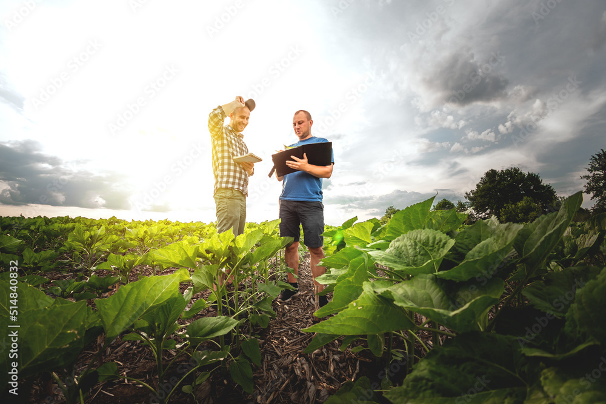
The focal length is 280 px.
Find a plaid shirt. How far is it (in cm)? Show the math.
Pixel: (226, 154)
Endpoints: (217, 106), (234, 189)
Span in the image = √((234 − 217)² + (189 − 106)²) = 85 px
Physical span ≈ 77.8 cm
Distance from the camera = focal length × physical span / span in the image = 280 × 77.8 / 85 = 256.3 cm
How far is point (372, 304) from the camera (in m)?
0.789
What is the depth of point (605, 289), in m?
0.674
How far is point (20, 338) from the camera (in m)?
0.764
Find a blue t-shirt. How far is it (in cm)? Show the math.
Pixel: (303, 180)
Endpoints: (297, 200), (317, 137)
Span in the image = √((317 − 297)² + (200 − 137)²) = 66 px
Physical span ≈ 57.9 cm
Distance from the camera = focal length × physical span / span in the image = 280 × 57.9 / 66 = 245.6 cm
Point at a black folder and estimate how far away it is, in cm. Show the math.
Pixel: (297, 152)
Endpoints: (273, 164), (332, 149)
Span in the image = √((332 − 273)² + (164 − 149)²) = 61 px
Physical span ≈ 50.2 cm
Distance from the camera = focal length × physical span / span in the image = 280 × 50.2 / 61 = 230.4 cm
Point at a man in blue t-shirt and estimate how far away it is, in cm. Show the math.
Pixel: (303, 207)
Endpoints: (305, 111), (319, 305)
Span in the image = √((319 − 305)² + (305 − 111)²) = 195 px
Physical span ≈ 170.5 cm
Distance from the camera = focal length × physical span / span in the image = 280 × 170.5 / 195 = 244.8 cm
